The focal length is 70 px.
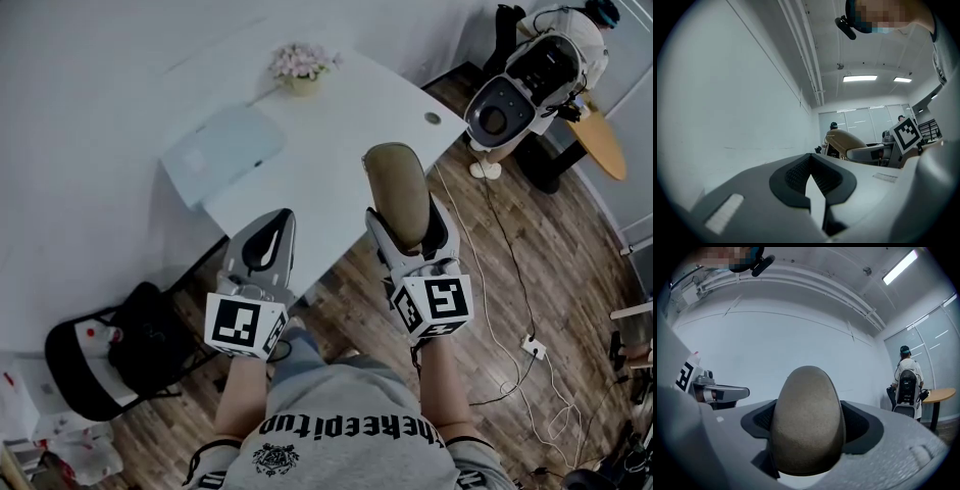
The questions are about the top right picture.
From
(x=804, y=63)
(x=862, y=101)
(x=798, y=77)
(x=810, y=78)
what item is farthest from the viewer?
(x=862, y=101)

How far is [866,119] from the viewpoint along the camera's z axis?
2248 millimetres

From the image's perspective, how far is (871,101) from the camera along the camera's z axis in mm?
2338

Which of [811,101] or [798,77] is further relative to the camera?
[811,101]

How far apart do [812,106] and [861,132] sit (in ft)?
7.004

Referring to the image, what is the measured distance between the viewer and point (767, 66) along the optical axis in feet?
2.153

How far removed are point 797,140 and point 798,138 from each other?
5.4 centimetres

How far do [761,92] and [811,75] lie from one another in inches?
51.34

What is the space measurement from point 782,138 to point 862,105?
3.021 meters

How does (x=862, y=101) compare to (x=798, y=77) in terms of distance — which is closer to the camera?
(x=798, y=77)

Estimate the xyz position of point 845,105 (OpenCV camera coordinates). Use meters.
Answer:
(1.434, -0.617, 2.588)

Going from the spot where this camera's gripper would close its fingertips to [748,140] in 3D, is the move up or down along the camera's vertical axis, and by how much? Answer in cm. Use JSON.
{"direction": "down", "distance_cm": 9.9}

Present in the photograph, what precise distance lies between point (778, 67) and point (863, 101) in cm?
308.3

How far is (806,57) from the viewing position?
3.626 feet

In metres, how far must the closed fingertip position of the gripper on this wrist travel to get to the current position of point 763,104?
0.720

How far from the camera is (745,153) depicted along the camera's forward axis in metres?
0.394

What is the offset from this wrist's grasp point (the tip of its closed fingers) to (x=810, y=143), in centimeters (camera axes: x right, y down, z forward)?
(2.6, 61.8, 199.5)

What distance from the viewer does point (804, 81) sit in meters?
2.350

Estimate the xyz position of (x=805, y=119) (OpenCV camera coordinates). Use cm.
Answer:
(-8.7, -4.2, 197.7)

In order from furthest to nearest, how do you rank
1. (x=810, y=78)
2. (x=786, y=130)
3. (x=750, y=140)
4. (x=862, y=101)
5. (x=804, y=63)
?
1. (x=862, y=101)
2. (x=810, y=78)
3. (x=804, y=63)
4. (x=786, y=130)
5. (x=750, y=140)

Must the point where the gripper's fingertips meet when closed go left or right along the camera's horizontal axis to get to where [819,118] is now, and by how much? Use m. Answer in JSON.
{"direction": "right", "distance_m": 0.399}

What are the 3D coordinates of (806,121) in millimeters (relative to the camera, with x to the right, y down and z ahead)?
(-75, 24, 2006)

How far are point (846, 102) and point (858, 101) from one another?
51.7cm

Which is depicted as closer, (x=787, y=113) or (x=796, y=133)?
(x=787, y=113)

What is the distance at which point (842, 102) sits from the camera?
265.4cm

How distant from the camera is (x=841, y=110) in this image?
8.448 feet

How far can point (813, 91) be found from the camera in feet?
9.733
